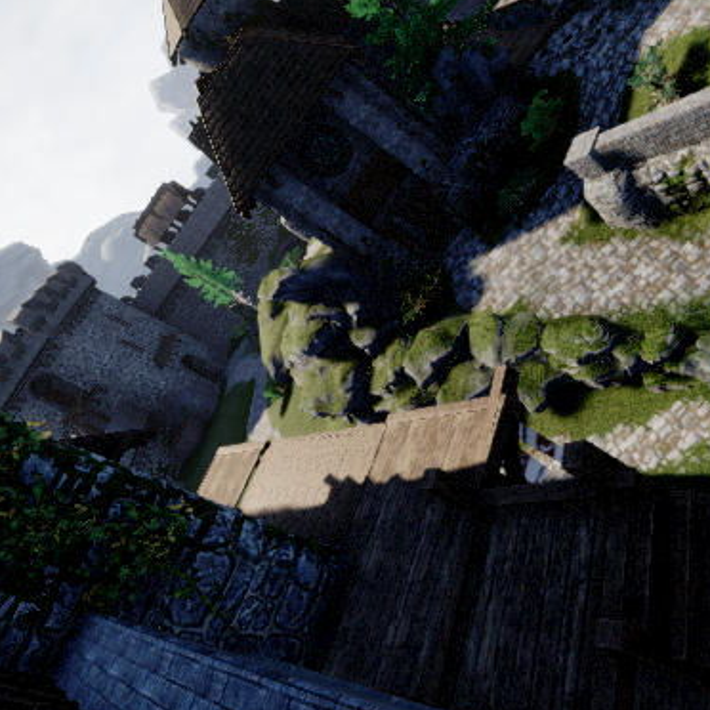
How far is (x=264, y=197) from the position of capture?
23.2 m

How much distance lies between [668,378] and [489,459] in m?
7.38

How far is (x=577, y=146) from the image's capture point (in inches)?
626

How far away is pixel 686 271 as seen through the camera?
1463 centimetres

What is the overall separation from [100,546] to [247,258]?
58.1m

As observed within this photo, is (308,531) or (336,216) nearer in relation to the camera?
(308,531)

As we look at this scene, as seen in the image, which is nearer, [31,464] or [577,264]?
[31,464]

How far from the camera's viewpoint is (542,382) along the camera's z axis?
17.8 metres

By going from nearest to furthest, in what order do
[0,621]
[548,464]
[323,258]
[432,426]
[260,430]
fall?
[0,621], [432,426], [548,464], [323,258], [260,430]

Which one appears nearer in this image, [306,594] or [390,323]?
[306,594]

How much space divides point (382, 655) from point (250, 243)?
195 ft

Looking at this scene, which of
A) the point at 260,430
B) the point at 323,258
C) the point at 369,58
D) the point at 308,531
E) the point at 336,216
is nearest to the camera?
the point at 308,531

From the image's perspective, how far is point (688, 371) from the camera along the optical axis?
13.9m

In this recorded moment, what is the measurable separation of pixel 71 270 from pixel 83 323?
7324mm

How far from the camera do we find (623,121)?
16.5 metres

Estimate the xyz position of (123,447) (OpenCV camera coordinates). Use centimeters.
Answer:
(-442, 172, 1323)

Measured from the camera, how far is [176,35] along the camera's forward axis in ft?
103

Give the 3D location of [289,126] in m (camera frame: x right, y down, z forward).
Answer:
(-2.25, -8.15, 21.55)

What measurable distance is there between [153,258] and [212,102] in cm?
5079

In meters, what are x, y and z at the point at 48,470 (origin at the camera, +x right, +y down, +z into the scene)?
(-4.73, 1.74, 10.92)

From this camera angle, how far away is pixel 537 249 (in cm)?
1937

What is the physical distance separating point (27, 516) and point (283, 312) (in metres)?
22.5

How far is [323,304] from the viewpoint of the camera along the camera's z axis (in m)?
25.2
